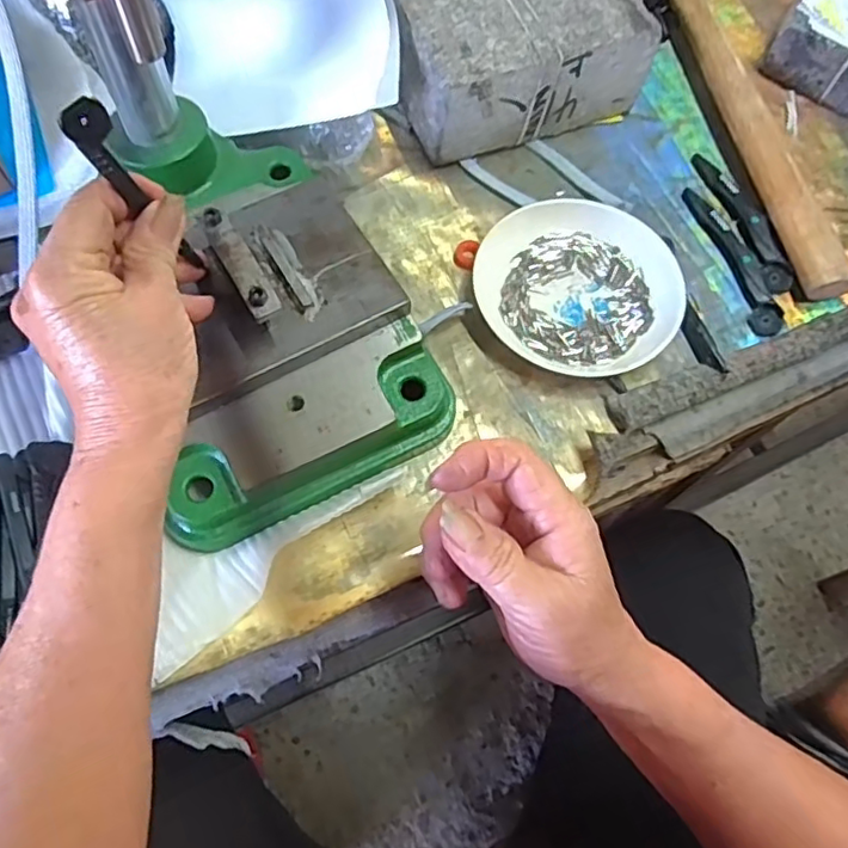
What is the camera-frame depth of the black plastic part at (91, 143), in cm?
28.7
